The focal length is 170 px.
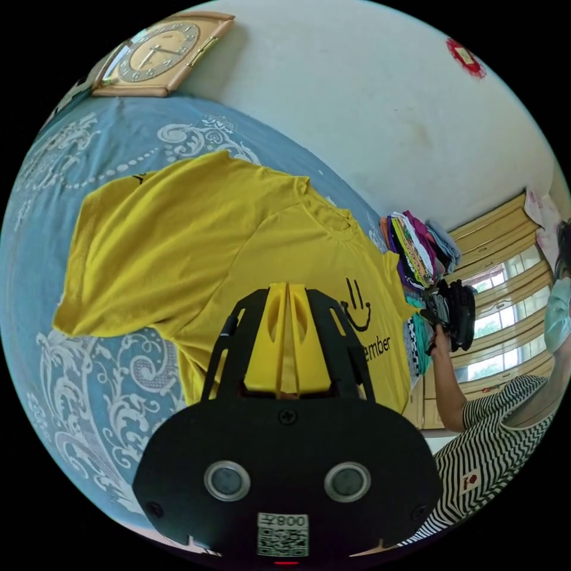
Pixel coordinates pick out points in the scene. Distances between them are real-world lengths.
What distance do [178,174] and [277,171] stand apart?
324 millimetres

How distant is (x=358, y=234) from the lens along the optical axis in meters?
0.66

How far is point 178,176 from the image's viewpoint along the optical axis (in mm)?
211

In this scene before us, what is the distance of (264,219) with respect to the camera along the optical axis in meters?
0.34

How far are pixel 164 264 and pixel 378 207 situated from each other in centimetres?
141.4

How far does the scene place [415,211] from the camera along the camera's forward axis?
112.0 cm

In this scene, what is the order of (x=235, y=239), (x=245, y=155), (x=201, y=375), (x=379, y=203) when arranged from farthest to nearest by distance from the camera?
(x=379, y=203) > (x=245, y=155) > (x=235, y=239) > (x=201, y=375)

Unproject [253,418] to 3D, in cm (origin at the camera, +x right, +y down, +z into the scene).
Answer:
(-1.1, 4.3, 4.6)

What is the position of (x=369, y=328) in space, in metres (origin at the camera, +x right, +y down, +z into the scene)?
(0.255, 0.123, 0.477)

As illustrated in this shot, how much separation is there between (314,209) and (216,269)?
395 millimetres

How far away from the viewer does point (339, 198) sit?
702 millimetres

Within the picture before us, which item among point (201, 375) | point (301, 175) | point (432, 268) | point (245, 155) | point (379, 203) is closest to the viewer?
point (201, 375)

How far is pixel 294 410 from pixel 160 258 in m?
0.24

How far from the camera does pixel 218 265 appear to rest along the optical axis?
246mm

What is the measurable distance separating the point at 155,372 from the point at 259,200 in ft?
1.24

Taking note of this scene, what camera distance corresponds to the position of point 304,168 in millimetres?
575

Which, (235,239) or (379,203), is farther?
(379,203)

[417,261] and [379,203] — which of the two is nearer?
[417,261]

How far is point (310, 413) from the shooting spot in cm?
4.7

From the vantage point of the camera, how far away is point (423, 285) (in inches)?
37.40

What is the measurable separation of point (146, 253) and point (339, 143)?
0.99m

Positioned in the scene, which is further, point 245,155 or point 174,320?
point 245,155

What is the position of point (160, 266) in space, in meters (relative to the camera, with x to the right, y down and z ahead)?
(-0.171, -0.031, 0.188)
